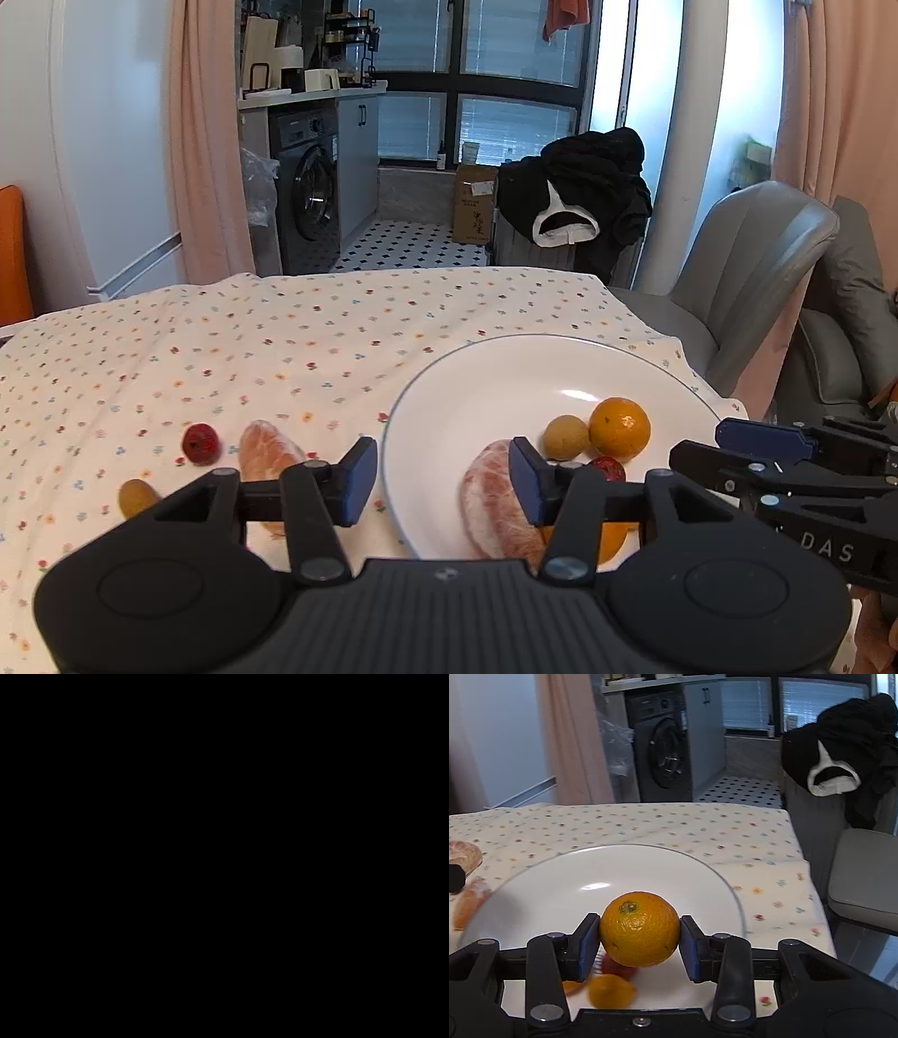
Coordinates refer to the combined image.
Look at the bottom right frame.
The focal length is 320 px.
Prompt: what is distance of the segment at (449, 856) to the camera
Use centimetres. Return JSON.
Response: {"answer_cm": 17.8}

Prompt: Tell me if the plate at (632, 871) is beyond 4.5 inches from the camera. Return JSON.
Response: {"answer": true}

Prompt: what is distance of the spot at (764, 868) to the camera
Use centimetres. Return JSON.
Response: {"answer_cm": 29.1}

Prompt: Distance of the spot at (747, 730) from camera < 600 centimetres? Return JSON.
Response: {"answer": true}

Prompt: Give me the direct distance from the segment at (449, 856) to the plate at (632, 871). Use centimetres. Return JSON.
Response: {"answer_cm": 15.4}

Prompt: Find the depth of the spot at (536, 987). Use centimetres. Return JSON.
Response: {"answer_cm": 6.4}

